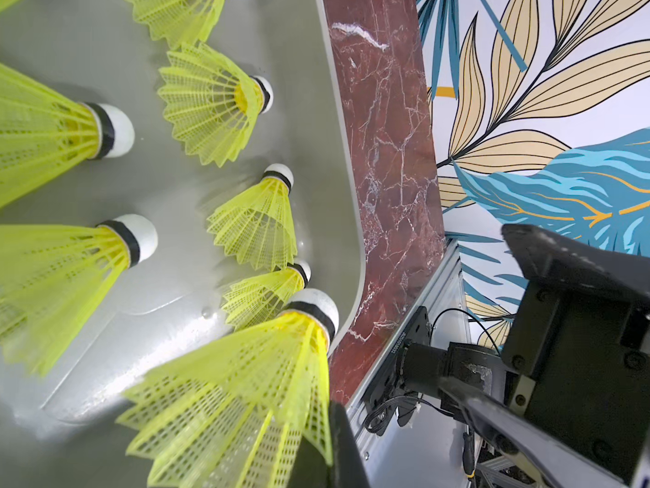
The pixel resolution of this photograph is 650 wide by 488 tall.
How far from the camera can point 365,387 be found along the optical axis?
399mm

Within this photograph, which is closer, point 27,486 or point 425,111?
point 27,486

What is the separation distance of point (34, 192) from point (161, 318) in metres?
0.093

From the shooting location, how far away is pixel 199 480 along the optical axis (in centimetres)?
10.1

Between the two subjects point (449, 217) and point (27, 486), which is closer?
point (27, 486)

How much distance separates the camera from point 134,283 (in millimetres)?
189

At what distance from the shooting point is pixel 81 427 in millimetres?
169

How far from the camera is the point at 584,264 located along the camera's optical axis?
0.131m

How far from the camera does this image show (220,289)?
9.20 inches

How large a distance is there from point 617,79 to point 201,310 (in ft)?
1.987

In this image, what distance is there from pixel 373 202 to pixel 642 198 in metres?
0.428

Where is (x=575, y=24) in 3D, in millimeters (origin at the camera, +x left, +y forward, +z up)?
(-357, 435, 294)

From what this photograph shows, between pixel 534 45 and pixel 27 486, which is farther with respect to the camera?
pixel 534 45

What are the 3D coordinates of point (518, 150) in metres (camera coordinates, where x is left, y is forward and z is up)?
(-0.341, 0.540, 0.155)

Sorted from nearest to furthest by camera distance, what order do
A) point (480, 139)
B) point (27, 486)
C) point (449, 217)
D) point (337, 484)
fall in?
1. point (337, 484)
2. point (27, 486)
3. point (480, 139)
4. point (449, 217)

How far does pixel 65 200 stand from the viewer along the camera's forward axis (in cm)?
16.2

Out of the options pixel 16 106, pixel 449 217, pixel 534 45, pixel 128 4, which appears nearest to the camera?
pixel 16 106

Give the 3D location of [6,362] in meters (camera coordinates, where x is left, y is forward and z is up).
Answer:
(0.151, 0.146, -0.053)

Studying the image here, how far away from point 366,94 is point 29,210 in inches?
13.74

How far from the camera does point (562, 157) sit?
19.93 inches

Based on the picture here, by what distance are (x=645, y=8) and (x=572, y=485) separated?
21.94 inches

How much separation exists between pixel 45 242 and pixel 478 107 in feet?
2.037

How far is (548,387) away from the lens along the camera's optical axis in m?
0.167
